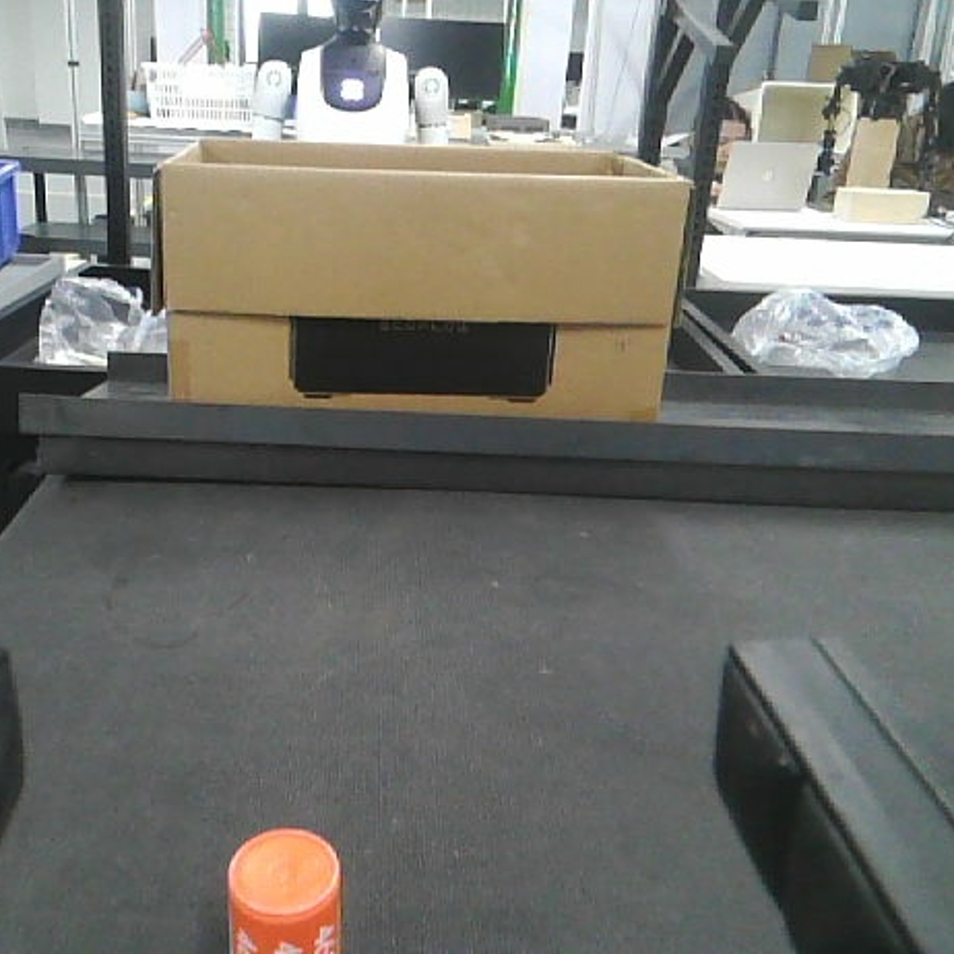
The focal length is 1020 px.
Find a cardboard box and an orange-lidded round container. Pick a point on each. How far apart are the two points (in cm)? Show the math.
Cardboard box: pixel (457, 250), depth: about 89.8 cm
Orange-lidded round container: pixel (283, 876), depth: about 41.5 cm
Difference across the image: about 35.0 cm
Depth difference = 89.8 - 41.5 = 48.3 cm
Straight-line distance = sqrt(difference across the image^2 + depth difference^2) = sqrt(35.0^2 + 48.3^2) = 59.6 cm
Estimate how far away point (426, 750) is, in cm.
60.9
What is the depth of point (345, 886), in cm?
51.0
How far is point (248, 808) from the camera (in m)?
0.560
